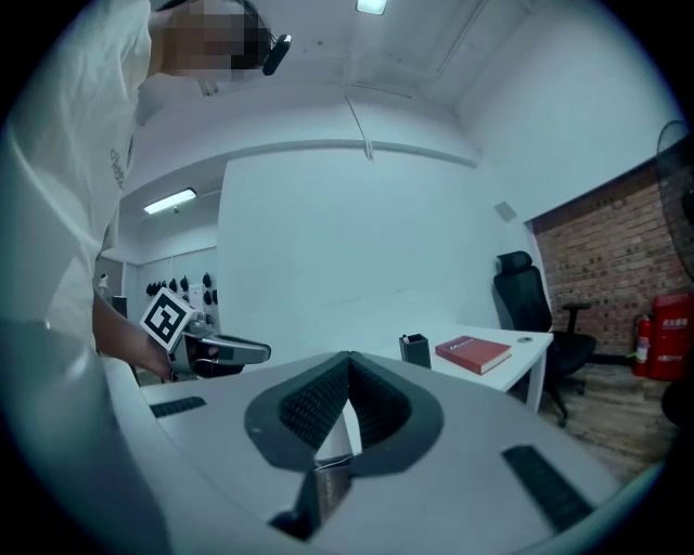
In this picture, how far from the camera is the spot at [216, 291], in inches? 90.3
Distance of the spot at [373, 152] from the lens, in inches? 41.4
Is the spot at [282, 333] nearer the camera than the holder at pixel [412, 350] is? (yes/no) no
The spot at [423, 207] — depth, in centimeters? 102.7
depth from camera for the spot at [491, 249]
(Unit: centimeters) 108.0
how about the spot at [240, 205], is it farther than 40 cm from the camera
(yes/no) yes
